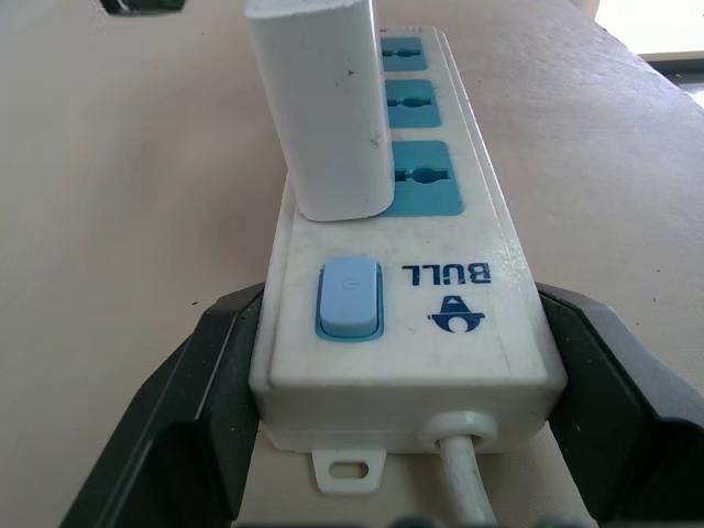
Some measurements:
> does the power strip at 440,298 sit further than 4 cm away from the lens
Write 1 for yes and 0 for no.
1
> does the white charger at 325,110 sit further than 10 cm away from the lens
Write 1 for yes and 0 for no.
0
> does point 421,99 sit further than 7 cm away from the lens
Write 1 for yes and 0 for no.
1
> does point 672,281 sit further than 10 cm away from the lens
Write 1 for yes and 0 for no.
1
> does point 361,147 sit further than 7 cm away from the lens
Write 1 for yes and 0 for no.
1
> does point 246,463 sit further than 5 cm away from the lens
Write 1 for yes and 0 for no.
1
